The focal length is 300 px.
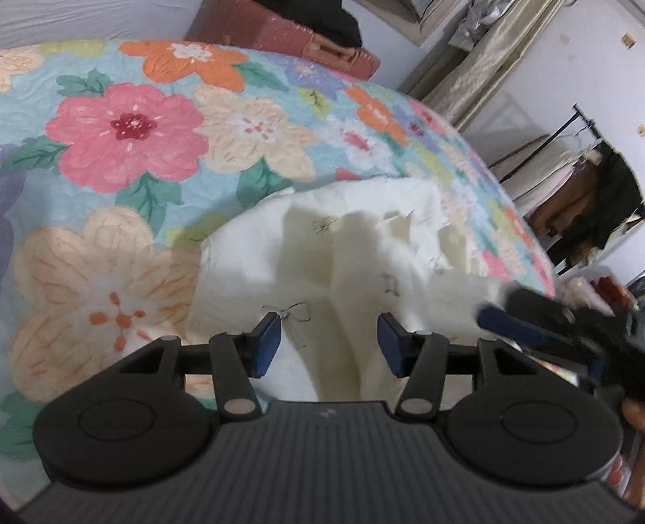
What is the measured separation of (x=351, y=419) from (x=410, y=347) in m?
0.052

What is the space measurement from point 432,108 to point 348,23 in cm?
79.5

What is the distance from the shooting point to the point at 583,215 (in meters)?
0.930

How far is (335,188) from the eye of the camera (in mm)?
246

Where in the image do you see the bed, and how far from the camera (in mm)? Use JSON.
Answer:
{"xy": [121, 169], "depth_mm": 188}

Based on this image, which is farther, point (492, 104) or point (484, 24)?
point (492, 104)

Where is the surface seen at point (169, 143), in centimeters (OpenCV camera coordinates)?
(-14.1, -9.5, 23.0)

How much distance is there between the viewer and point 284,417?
5.7 cm

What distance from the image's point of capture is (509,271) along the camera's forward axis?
0.518 metres

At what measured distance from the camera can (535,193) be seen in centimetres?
100.8

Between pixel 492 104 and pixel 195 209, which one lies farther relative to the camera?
pixel 492 104

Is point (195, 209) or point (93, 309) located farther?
point (195, 209)

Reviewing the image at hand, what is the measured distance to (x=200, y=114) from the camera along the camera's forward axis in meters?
0.271

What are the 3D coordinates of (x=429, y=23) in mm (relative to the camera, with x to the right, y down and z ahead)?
(460, -1014, 1002)

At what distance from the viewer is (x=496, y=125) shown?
1352 millimetres

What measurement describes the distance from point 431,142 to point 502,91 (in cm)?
110.0

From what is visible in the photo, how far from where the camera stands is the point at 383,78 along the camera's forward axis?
124.6cm

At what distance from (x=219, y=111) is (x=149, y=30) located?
1.796ft
